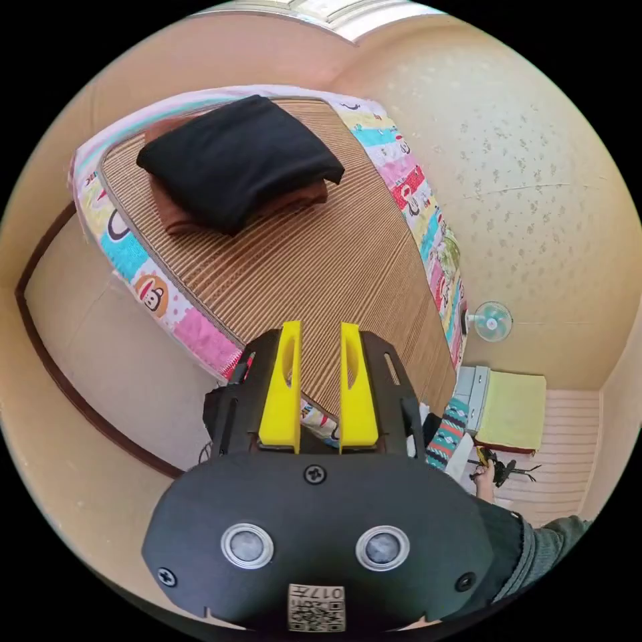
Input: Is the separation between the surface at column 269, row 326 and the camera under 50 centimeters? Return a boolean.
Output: true
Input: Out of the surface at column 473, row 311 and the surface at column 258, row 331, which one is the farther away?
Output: the surface at column 473, row 311
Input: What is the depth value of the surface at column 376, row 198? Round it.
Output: 53 centimeters
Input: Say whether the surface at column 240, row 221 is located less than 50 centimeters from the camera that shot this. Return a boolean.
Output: true
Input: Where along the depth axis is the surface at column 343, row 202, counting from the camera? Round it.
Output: 44 centimeters
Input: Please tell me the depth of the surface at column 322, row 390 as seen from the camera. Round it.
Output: 40 centimeters
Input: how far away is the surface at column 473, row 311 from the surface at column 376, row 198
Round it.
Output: 154 centimeters
